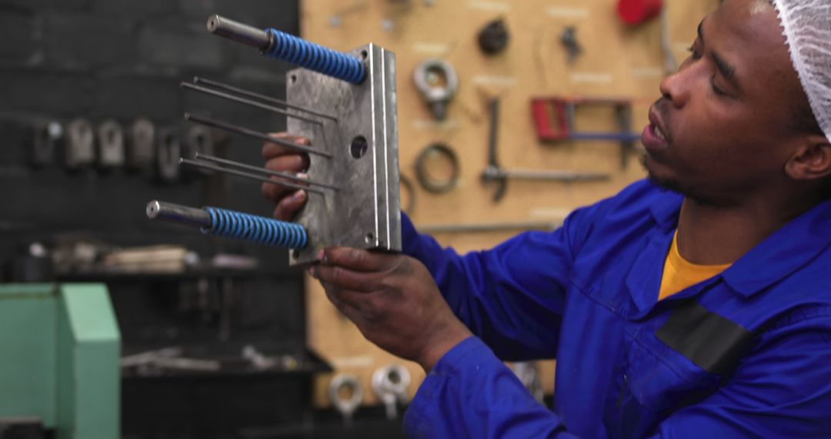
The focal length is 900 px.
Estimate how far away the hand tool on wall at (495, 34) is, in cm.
312.5
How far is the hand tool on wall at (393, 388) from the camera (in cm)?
291.2
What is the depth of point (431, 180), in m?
3.057
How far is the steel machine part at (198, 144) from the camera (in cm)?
269.1
